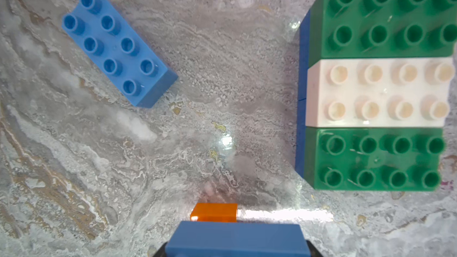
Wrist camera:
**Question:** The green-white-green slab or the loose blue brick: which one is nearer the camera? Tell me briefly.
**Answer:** The green-white-green slab is closer.

